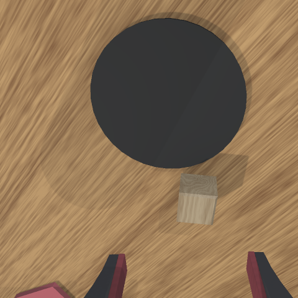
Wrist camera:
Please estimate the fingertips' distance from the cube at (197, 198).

Approximately 8.9 cm.

